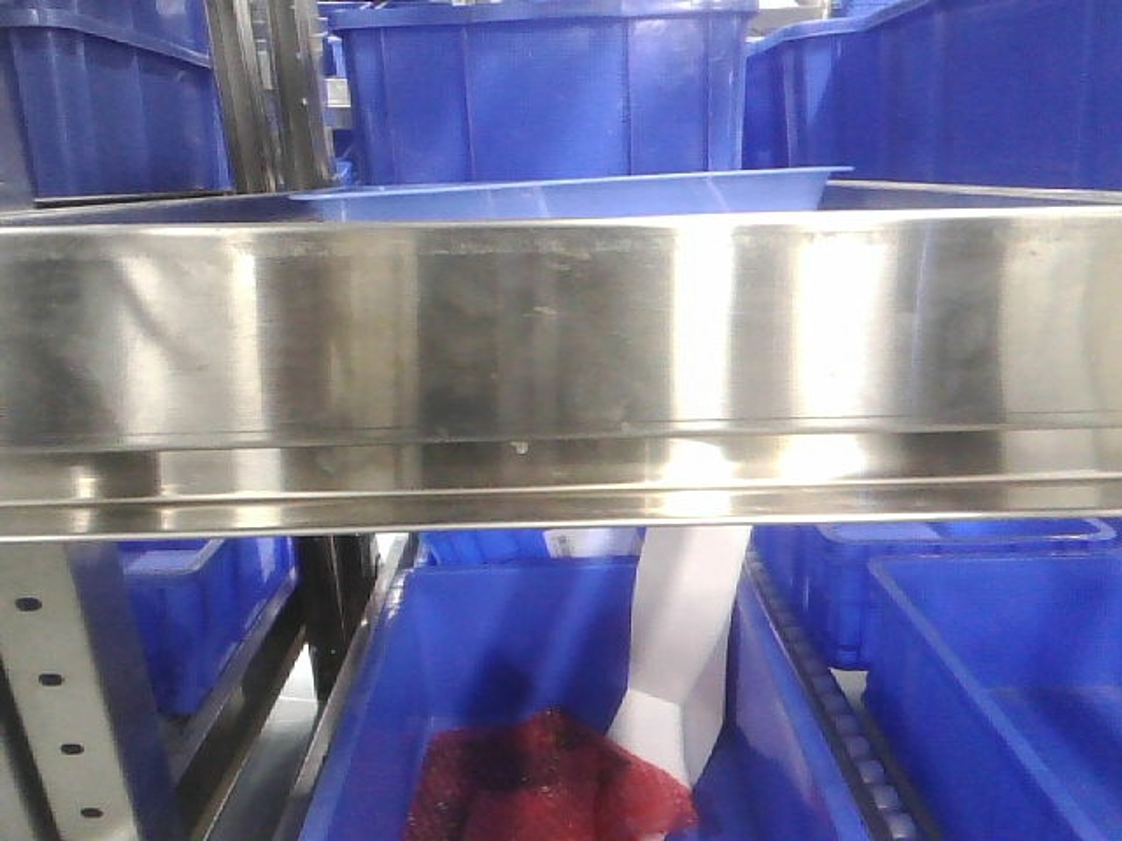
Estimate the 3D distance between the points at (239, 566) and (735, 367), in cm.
89.6
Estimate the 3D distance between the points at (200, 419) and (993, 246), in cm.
24.9
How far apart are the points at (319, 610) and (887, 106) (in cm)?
98.1
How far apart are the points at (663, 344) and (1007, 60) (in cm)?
47.9
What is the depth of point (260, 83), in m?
0.969
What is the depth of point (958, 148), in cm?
66.1
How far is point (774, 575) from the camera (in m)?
1.219
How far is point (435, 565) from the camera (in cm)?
92.3
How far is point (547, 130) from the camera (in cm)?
73.8
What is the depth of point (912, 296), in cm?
26.5
